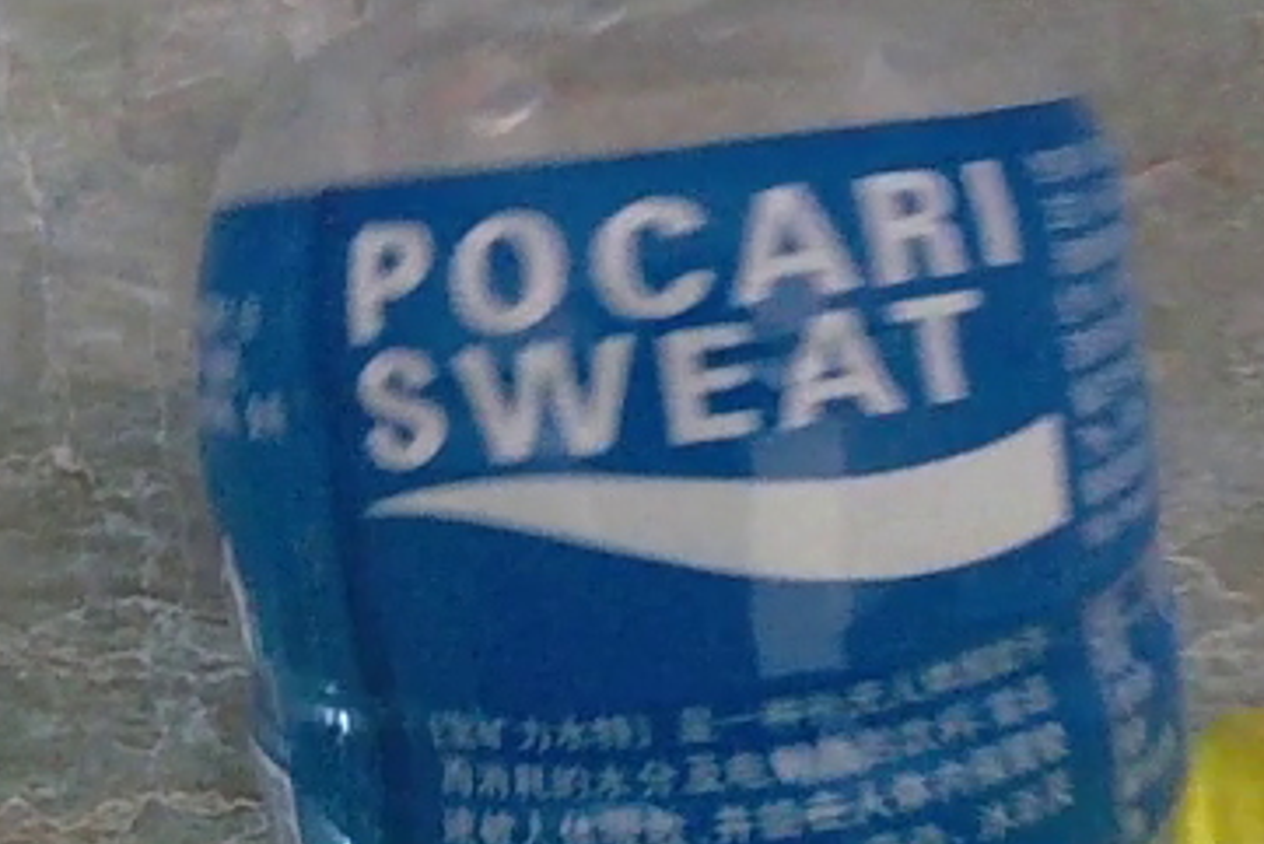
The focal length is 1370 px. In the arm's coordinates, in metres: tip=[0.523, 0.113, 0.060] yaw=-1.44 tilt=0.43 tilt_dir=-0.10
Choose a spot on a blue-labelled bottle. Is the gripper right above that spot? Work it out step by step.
Blue-labelled bottle: pixel (674, 376)
Going straight down, the gripper lands at: (534, 776)
Offset right in the image ≈ 0.004 m
Offset up in the image ≈ 0.030 m
Image right, in the arm's axes = (cos(yaw), sin(yaw)) = (cos(-1.44), sin(-1.44)) = (0.130, -0.991)
Image up, in the arm's axes = (-sin(yaw), cos(yaw)) = (0.991, 0.130)
Move = offset right * image right + offset up * image up = 0.004 * (0.130, -0.991) + 0.030 * (0.991, 0.130) = (0.030, 0.000) m
New position = tip + move = (0.523, 0.113) + (0.030, 0.000) = (0.553, 0.113) m
Length of the move = sqrt(0.030^2 + 0.000^2) = 0.030 m
Lined up (within 0.02 m)? 0.030 >= 0.02, so no
